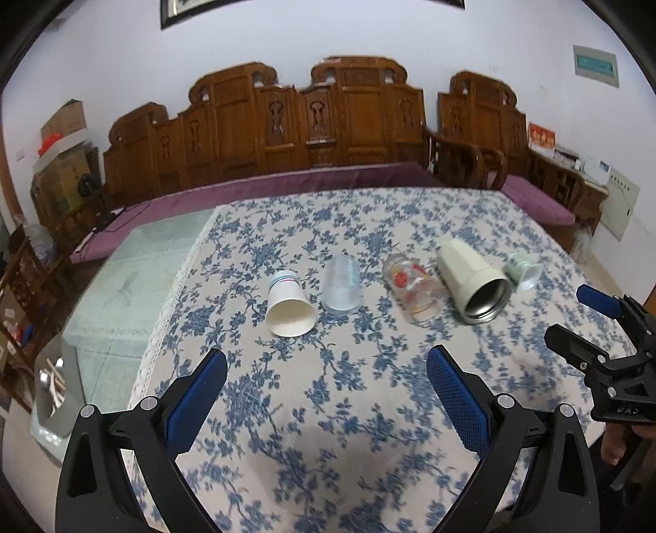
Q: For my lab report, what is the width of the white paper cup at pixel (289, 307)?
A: 6.4 centimeters
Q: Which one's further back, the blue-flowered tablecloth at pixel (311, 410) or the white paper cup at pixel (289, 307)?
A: The white paper cup
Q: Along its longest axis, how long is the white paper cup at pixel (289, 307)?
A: 9.0 centimeters
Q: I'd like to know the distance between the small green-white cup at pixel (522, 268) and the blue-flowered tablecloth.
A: 42.6 centimeters
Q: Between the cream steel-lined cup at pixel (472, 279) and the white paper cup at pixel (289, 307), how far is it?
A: 25.8 centimeters
